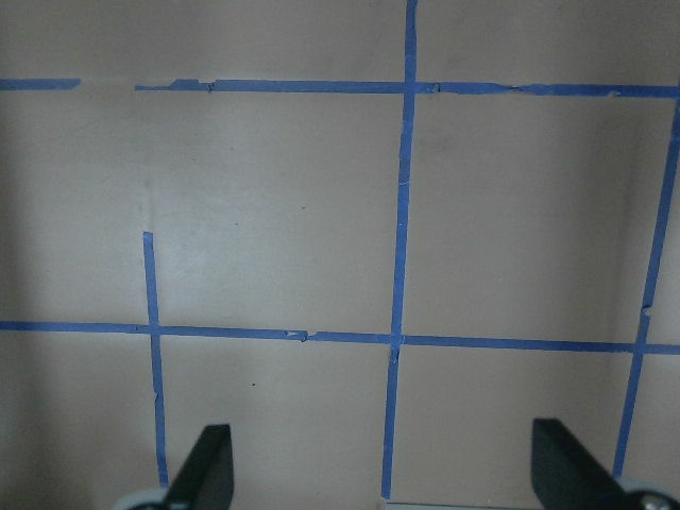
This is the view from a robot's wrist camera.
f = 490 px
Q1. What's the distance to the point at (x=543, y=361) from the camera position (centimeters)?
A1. About 49.0 cm from the camera.

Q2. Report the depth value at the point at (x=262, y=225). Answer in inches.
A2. 18.7 in or so.

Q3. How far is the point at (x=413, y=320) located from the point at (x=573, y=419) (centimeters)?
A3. I'd say 19.4 cm.

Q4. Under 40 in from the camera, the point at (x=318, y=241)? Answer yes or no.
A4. Yes

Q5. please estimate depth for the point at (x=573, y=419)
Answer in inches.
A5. It's about 19.8 in away.

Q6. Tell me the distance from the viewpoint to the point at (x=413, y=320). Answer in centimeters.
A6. Approximately 48.8 cm.

